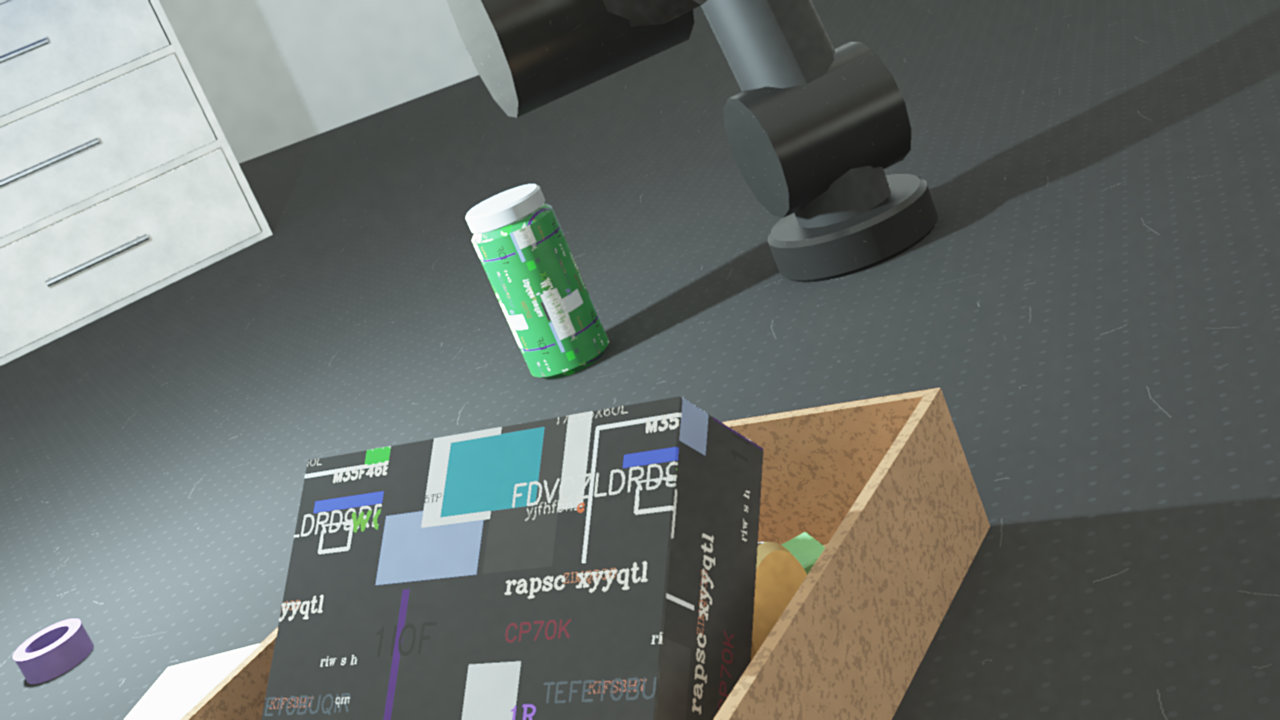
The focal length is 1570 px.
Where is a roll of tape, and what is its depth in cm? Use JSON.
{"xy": [53, 651], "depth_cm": 104.3}
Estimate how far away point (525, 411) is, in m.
1.180
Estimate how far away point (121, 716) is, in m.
0.942
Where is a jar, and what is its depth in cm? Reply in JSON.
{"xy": [537, 282], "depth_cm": 119.0}
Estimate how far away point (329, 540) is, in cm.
70.3
